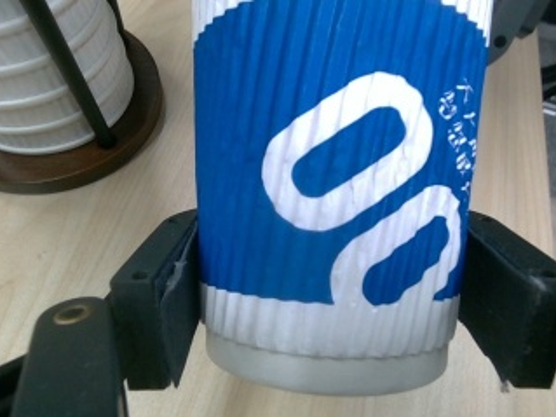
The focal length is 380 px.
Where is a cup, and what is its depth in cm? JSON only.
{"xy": [339, 82], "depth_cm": 5.7}
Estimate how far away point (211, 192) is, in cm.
6.8
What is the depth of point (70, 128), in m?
0.162
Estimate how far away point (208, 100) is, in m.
0.066
